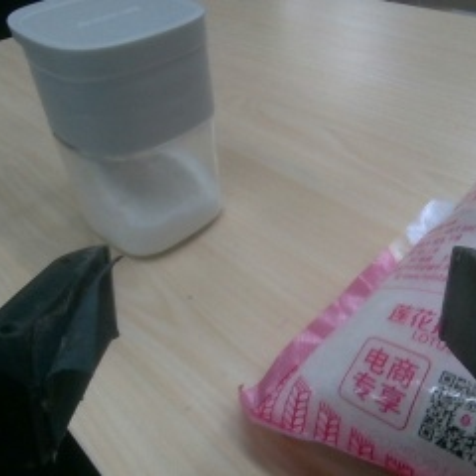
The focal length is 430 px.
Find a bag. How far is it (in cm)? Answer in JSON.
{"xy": [375, 348], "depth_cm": 14.8}
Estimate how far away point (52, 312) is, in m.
0.07
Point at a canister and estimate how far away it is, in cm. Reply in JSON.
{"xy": [119, 119], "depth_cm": 17.9}
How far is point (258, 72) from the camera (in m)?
0.43
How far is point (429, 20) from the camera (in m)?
0.51
